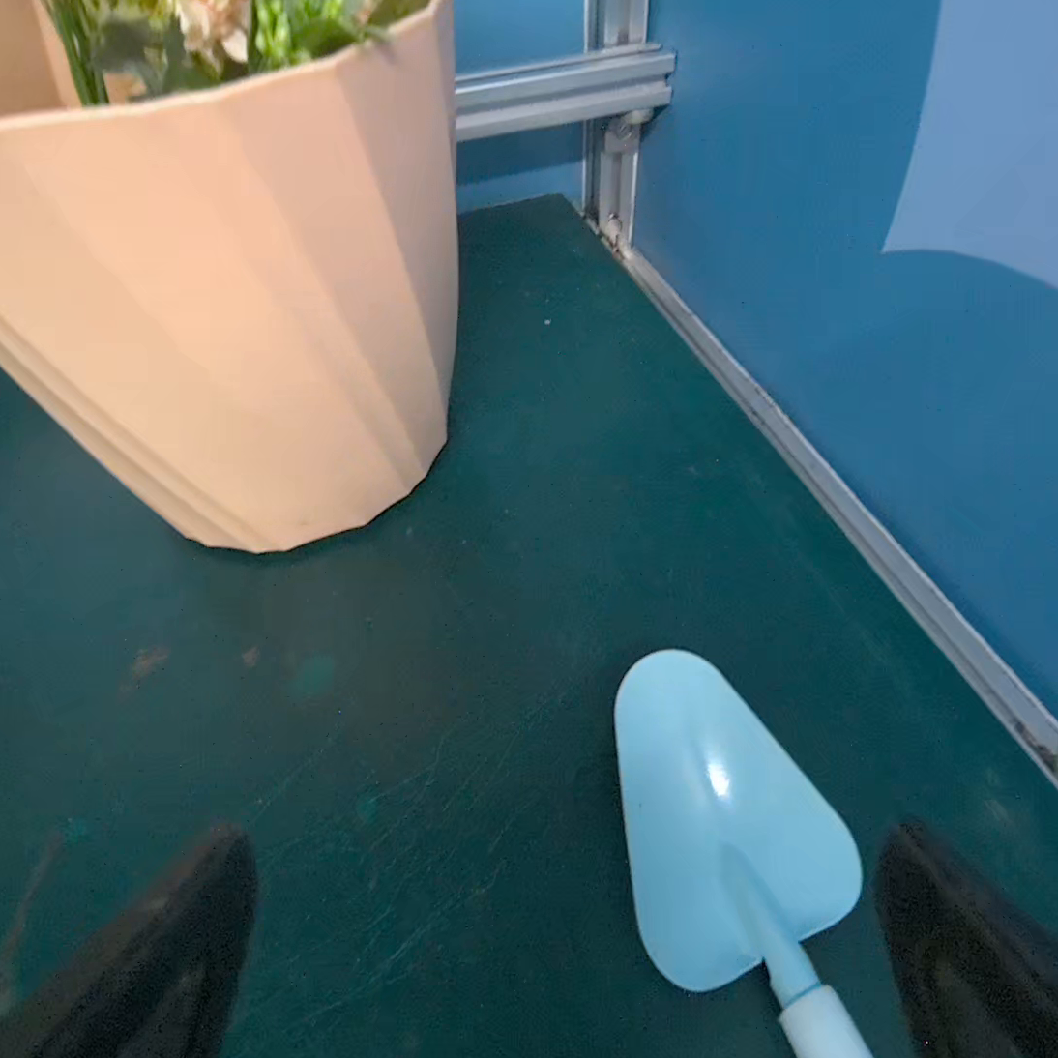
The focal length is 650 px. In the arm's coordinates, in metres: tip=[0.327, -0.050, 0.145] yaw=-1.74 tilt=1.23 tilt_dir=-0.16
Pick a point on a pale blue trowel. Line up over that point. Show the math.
Pale blue trowel: pixel (740, 845)
Going straight down, the gripper lands at: (557, 1022)
Gap right in the picture ≈ 0.060 m
Gap up in the picture ≈ 0.043 m
Picture right, in the arm's axes = (cos(yaw), sin(yaw)) = (cos(-1.74), sin(-1.74)) = (-0.168, -0.986)
Picture up, in the arm's axes = (-sin(yaw), cos(yaw)) = (0.986, -0.168)
Move = gap right * picture right + gap up * picture up = 0.060 * (-0.168, -0.986) + 0.043 * (0.986, -0.168) = (0.032, -0.066) m
Goal = tip + move = (0.327, -0.050) + (0.032, -0.066) = (0.359, -0.116) m
Length of the move = sqrt(0.032^2 + (-0.066)^2) = 0.073 m
Already lined up (within 0.02 m)? 0.073 >= 0.02, so no
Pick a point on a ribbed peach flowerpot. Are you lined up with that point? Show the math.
Ribbed peach flowerpot: pixel (192, 260)
Going straight down, the gripper lands at: (557, 1022)
Gap right in the picture ≈ -0.103 m
Gap up in the picture ≈ 0.142 m
Picture right, in the arm's axes = (cos(yaw), sin(yaw)) = (cos(-1.74), sin(-1.74)) = (-0.168, -0.986)
Picture up, in the arm's axes = (-sin(yaw), cos(yaw)) = (0.986, -0.168)
Move = gap right * picture right + gap up * picture up = -0.103 * (-0.168, -0.986) + 0.142 * (0.986, -0.168) = (0.157, 0.078) m
Goal = tip + move = (0.327, -0.050) + (0.157, 0.078) = (0.484, 0.028) m
Length of the move = sqrt(0.157^2 + 0.078^2) = 0.175 m
Lined up (within 0.02 m)? 0.175 >= 0.02, so no
